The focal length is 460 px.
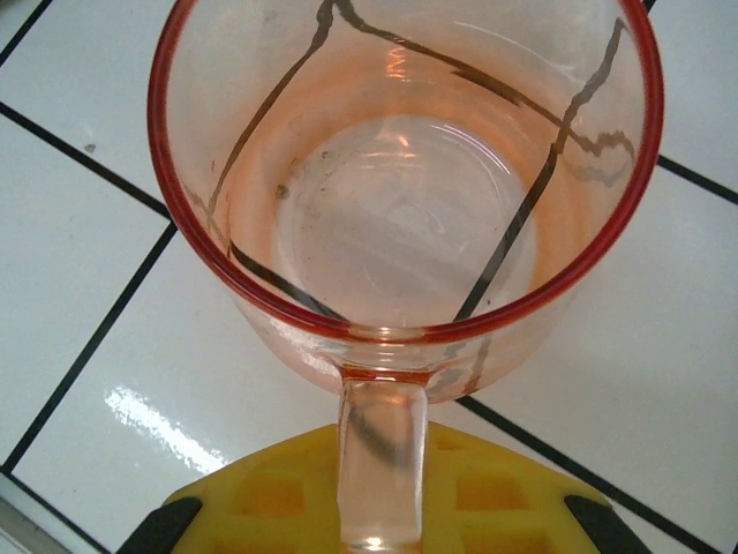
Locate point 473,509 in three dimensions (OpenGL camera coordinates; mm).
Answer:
(15, -33, -66)

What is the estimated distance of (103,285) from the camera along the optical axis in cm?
15.5

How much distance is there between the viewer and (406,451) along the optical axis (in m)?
0.061

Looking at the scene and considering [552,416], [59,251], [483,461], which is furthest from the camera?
[59,251]

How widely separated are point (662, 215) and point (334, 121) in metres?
0.110

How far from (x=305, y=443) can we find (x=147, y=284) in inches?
3.96

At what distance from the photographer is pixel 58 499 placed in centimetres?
14.4

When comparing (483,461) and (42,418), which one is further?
(42,418)

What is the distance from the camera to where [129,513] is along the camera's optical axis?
0.463 ft

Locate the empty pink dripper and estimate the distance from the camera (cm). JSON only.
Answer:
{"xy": [404, 231], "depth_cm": 14.6}

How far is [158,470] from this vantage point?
0.143 meters

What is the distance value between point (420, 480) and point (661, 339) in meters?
0.113

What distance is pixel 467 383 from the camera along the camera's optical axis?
0.137 m

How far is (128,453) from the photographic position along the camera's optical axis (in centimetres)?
14.4

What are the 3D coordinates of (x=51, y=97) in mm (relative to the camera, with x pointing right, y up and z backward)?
(-119, 69, -169)

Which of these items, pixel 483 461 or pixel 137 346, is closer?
pixel 483 461

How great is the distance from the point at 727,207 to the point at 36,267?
9.14 inches

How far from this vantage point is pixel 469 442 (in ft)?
0.263
